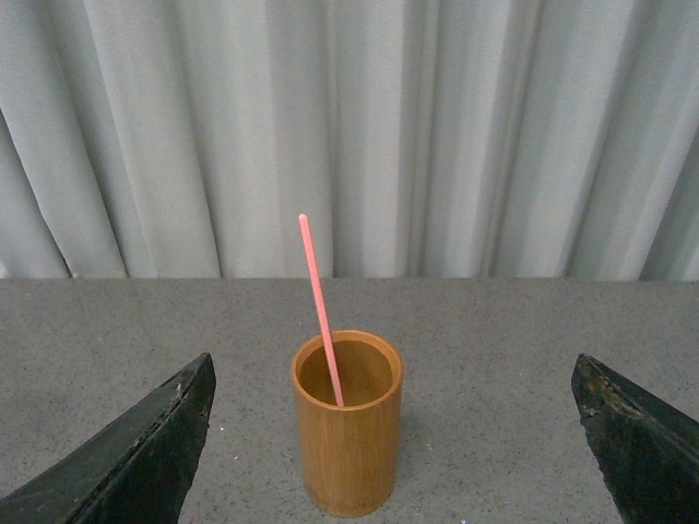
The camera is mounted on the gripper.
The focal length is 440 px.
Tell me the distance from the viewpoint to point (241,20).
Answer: Roughly 481mm.
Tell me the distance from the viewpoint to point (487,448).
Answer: Roughly 399mm.
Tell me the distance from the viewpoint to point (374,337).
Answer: Roughly 339mm.
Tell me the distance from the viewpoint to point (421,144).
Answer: Roughly 594mm.
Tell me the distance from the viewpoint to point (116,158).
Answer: Roughly 576mm.
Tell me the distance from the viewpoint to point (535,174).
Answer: Roughly 612mm.
